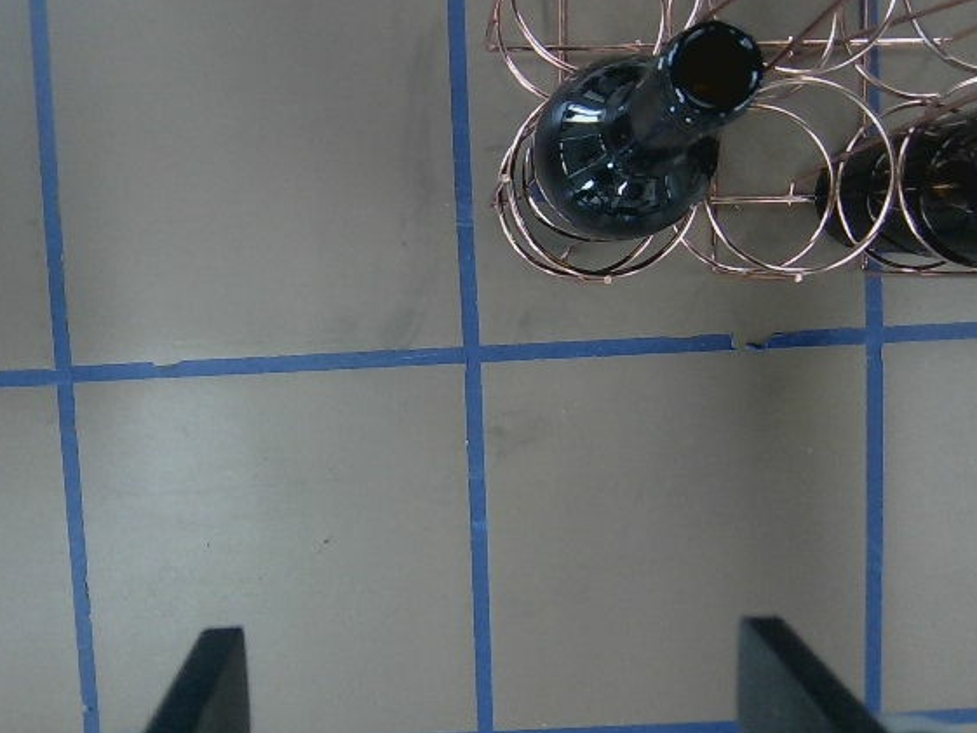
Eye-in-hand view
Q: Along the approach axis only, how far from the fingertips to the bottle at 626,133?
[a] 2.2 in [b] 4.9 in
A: [b]
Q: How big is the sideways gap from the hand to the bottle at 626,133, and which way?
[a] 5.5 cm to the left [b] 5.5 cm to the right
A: [b]
